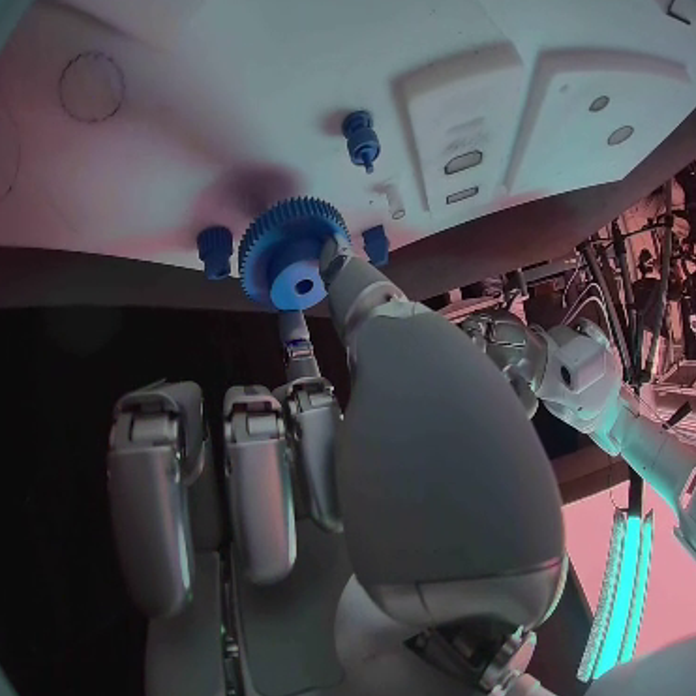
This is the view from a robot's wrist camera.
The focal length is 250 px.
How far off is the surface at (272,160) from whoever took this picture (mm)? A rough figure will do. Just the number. 104
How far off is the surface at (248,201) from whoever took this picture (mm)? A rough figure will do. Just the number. 125
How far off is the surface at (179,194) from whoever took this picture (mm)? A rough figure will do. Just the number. 98
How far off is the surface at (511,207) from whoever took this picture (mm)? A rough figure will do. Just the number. 208
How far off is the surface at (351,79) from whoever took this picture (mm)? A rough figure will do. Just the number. 75
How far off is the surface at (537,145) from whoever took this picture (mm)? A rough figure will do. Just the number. 107
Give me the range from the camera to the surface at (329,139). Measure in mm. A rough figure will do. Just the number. 102
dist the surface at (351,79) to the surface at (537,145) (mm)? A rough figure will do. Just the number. 116
